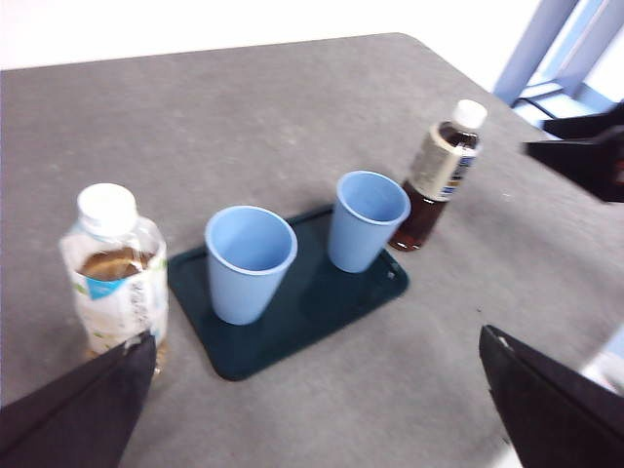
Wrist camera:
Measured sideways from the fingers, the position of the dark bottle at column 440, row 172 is 0.141 meters right.
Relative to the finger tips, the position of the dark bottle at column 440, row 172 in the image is higher.
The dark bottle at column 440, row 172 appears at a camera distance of 0.523 meters.
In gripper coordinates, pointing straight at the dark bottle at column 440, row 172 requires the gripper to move down.
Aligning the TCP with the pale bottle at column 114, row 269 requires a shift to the left.
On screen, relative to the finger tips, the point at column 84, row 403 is lower.
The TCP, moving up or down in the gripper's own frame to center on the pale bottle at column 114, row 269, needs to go 0.053 meters down.
